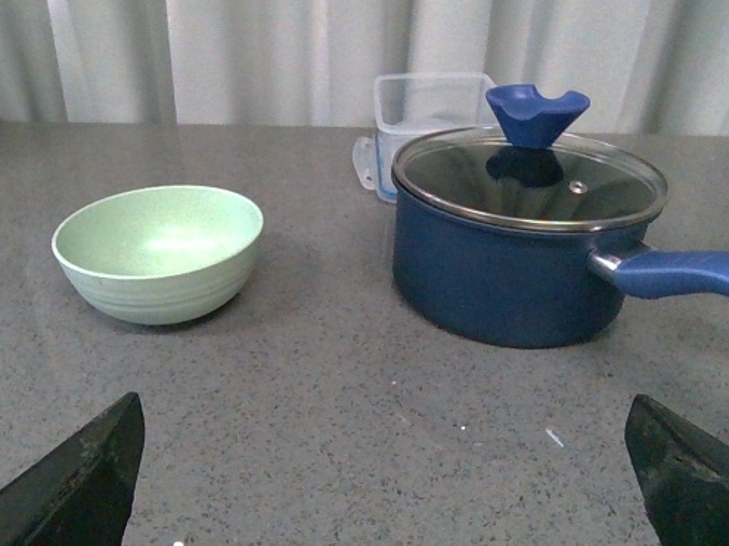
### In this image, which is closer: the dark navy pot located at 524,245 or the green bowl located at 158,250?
Pretty sure it's the dark navy pot.

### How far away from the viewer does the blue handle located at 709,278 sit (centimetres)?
Looks like 28.1 cm.

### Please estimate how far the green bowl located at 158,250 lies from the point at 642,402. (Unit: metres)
About 0.388 m, straight-line.

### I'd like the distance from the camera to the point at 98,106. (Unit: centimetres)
The camera is 76.0 cm from the point at 98,106.

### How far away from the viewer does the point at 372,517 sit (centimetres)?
Looks like 26.1 cm.

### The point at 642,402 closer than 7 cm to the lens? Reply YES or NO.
NO

